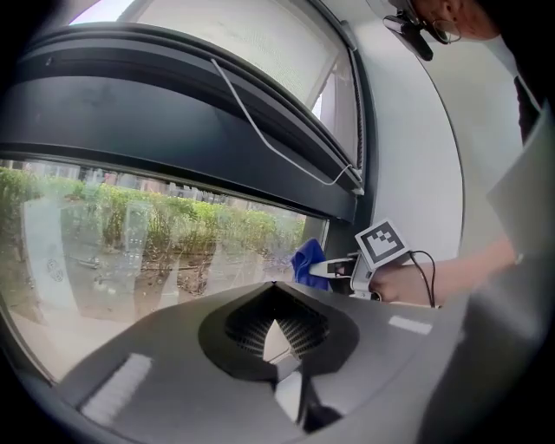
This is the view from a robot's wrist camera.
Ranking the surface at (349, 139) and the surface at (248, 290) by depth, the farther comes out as the surface at (349, 139).
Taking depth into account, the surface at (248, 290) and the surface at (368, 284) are 16.9 cm apart.
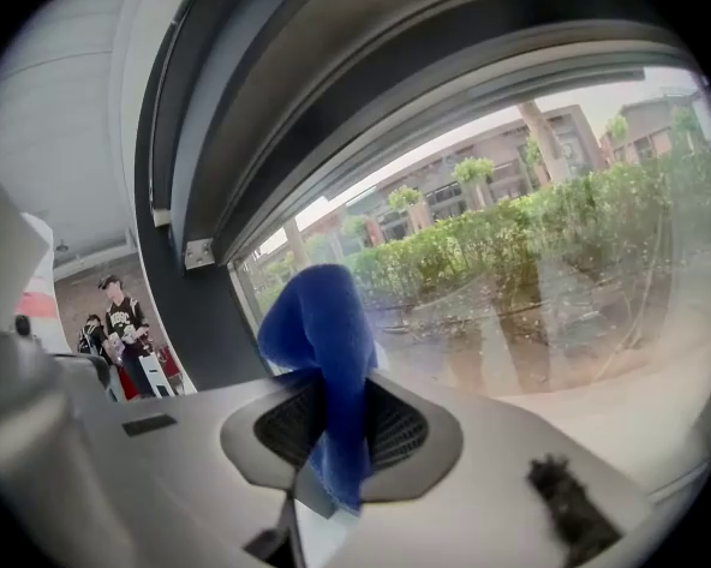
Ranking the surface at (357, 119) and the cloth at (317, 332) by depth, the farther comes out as the cloth at (317, 332).
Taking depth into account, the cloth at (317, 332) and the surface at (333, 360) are 1.7 cm apart.
